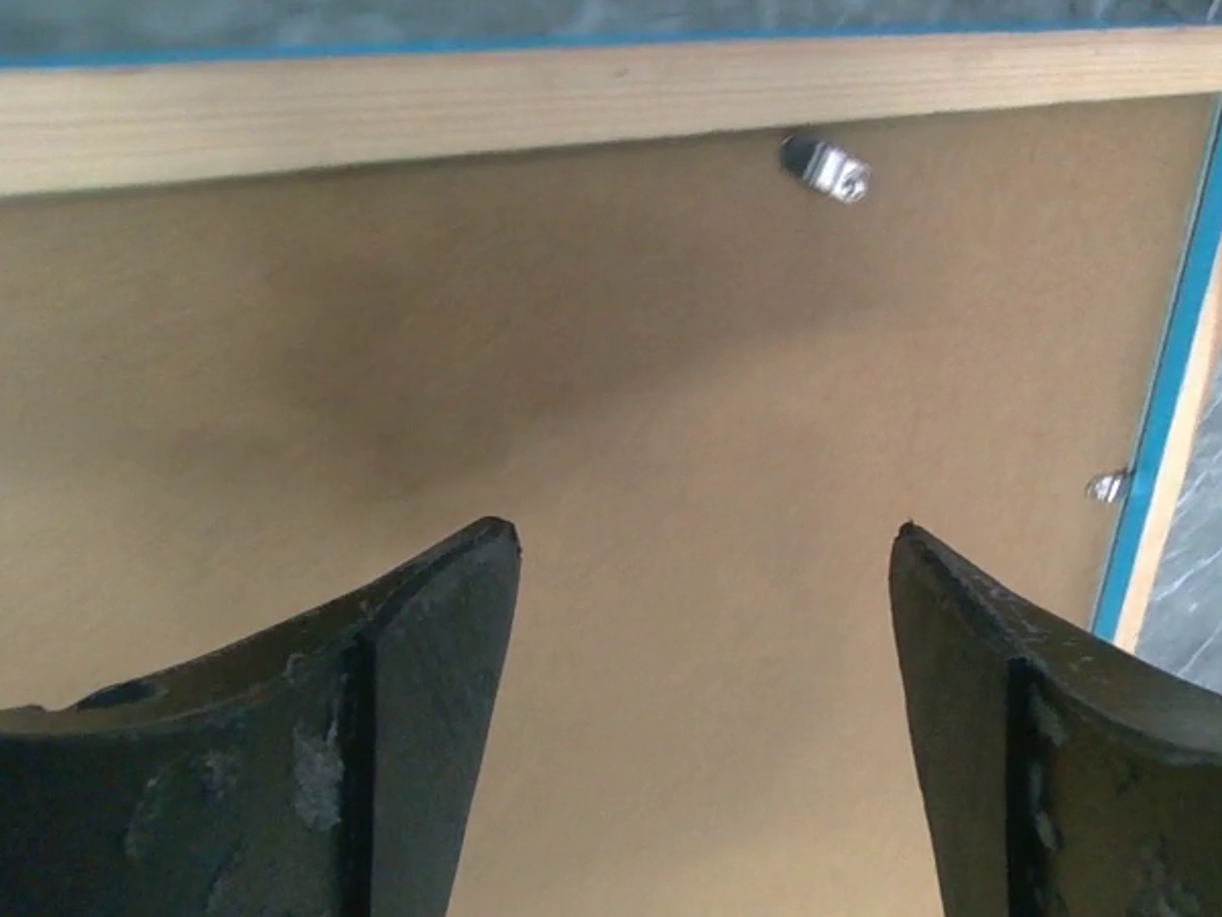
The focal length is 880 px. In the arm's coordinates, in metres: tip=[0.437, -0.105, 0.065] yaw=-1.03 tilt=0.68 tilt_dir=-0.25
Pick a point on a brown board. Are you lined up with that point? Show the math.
Brown board: pixel (226, 379)
Spot straight below the gripper: (610, 448)
Error right in the image ~ -0.065 m
Error up in the image ~ 0.026 m
Image right, in the arm's axes = (cos(yaw), sin(yaw)) = (cos(-1.03), sin(-1.03)) = (0.515, -0.857)
Image up, in the arm's axes = (-sin(yaw), cos(yaw)) = (0.857, 0.515)
Move = error right * image right + error up * image up = -0.065 * (0.515, -0.857) + 0.026 * (0.857, 0.515) = (-0.011, 0.069) m
Target = tip + move = (0.437, -0.105) + (-0.011, 0.069) = (0.426, -0.036) m
Distance to move = sqrt((-0.011)**2 + 0.069**2) = 0.070 m
Lined up (within 0.02 m)? 0.070 >= 0.02, so no
